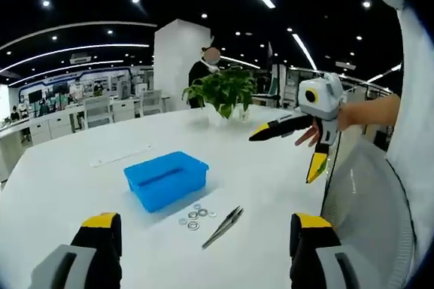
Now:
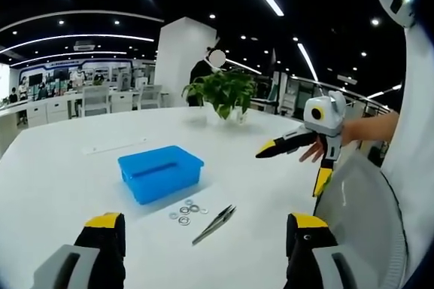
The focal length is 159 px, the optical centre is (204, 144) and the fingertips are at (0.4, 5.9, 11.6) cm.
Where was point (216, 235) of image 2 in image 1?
[225, 237]
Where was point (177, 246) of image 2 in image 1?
[187, 251]
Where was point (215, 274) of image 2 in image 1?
[225, 276]
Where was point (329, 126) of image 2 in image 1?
[325, 110]
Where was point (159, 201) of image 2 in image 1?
[167, 208]
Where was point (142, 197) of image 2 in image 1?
[150, 205]
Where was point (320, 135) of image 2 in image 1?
[315, 118]
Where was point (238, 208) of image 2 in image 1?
[245, 209]
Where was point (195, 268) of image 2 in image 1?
[205, 271]
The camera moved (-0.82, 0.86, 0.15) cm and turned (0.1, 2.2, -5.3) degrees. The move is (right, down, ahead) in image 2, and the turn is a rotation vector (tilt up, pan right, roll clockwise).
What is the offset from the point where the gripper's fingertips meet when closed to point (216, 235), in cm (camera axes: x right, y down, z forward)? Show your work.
Same point in image 1: (225, 237)
Lens distortion: too large to triangulate
Estimated depth ≈ 23.0 cm
Right of the camera ≈ 2.0 cm
Down from the camera ≈ 14.9 cm
Offset = (right, down, depth) - fingertips = (2.0, 14.9, 23.0) - (0.4, 5.9, 11.6) = (1.6, 9.0, 11.4) cm
If I closed now, would that point be between the fingertips? no
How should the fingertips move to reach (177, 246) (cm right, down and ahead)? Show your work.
Same point in image 1: (187, 251)
Lens distortion: too large to triangulate
Estimated depth ≈ 20.0 cm
Right of the camera ≈ -4.0 cm
Down from the camera ≈ 15.3 cm
Offset = (right, down, depth) - fingertips = (-4.0, 15.3, 20.0) - (0.4, 5.9, 11.6) = (-4.4, 9.4, 8.4) cm
If I closed now, would that point be between the fingertips? no
